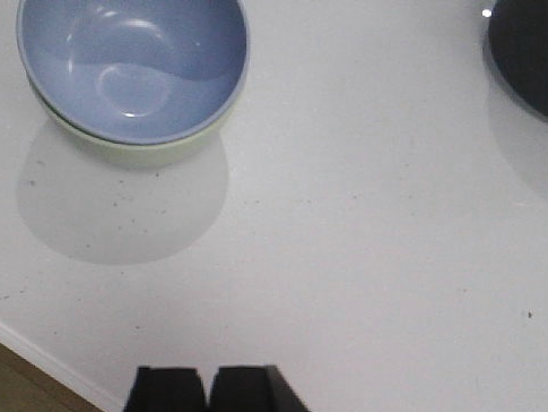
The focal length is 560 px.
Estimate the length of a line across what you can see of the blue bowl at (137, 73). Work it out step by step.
Physical span ≈ 12.6 cm
Opposite edges: (27, 72), (244, 72)
Span in the image = 244 − 27 = 217 px
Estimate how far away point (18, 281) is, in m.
0.340
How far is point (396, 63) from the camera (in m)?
0.431
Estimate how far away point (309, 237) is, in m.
0.368
